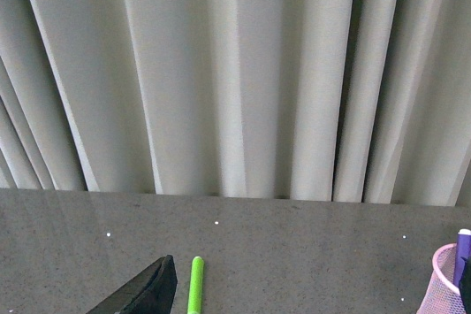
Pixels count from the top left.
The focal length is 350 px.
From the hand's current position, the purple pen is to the right.
